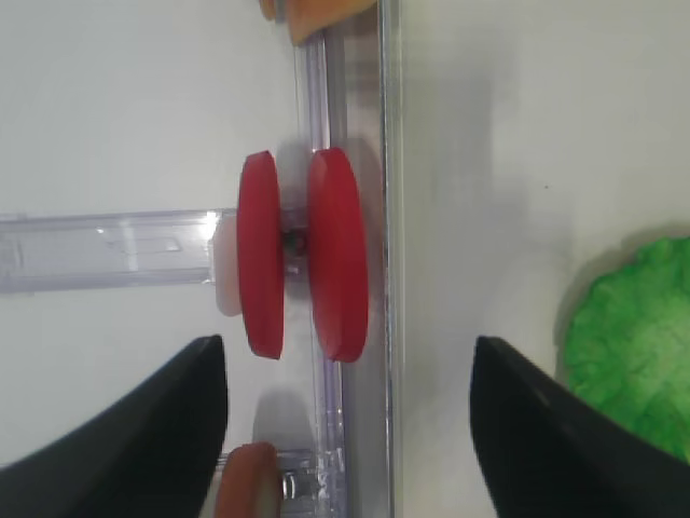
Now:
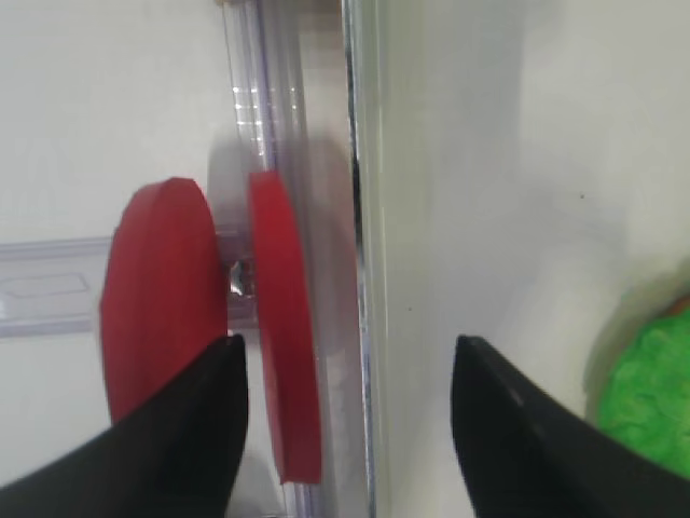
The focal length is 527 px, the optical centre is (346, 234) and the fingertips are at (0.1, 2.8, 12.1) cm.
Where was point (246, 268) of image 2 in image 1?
[299, 235]
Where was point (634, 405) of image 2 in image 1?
[590, 345]
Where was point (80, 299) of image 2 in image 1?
[176, 257]
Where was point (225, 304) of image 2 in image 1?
[283, 263]
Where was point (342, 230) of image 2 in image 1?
[371, 212]
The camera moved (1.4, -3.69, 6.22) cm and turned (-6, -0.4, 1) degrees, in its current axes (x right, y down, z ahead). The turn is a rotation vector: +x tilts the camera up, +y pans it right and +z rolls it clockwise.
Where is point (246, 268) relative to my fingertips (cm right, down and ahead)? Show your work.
Match in image 1: (299, 235)
Lens distortion: small
With the camera's turn undone = (299, 235) rotated by (6, 0.4, -1) degrees = (302, 180)
Shift in y = 180 - 268 = -88 px
Pixels from centre = 180 - 234 = -54 px
Depth = (focal length · move down - pixels from centre · move ahead) / shift = (527 · (-3.69) - (-54) · 6.22) / (-88) = (-1944.63 - (-335.88)) / (-88) = -1608.75 / (-88) = 18.3 cm
Right of the camera = (x - centre x) · depth / focal length = (246 - 346) · 18.3 / 527 = -3.5 cm
Down from the camera = (y - centre y) · depth / focal length = (268 - 234) · 18.3 / 527 = 1.2 cm
From the fingertips = (right, down, depth) - fingertips = (-3.5, 1.2, 18.3) - (0.1, 2.8, 12.1) = (-3.6, -1.6, 6.2) cm
Between the fingers? no
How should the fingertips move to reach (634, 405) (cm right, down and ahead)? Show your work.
Match in image 1: (590, 345)
Lens distortion: small
With the camera's turn undone = (590, 345) rotated by (6, 0.4, -1) degrees = (592, 284)
Shift in y = 284 - 405 = -121 px
Pixels from centre = 284 - 234 = 50 px
Depth = (focal length · move down - pixels from centre · move ahead) / shift = (527 · (-3.69) - 50 · 6.22) / (-121) = (-1944.63 - 311) / (-121) = -2255.63 / (-121) = 18.6 cm
Right of the camera = (x - centre x) · depth / focal length = (634 - 346) · 18.6 / 527 = 10.2 cm
Down from the camera = (y - centre y) · depth / focal length = (405 - 234) · 18.6 / 527 = 6.0 cm
From the fingertips = (right, down, depth) - fingertips = (10.2, 6.0, 18.6) - (0.1, 2.8, 12.1) = (10.1, 3.2, 6.5) cm
Between the fingers? no
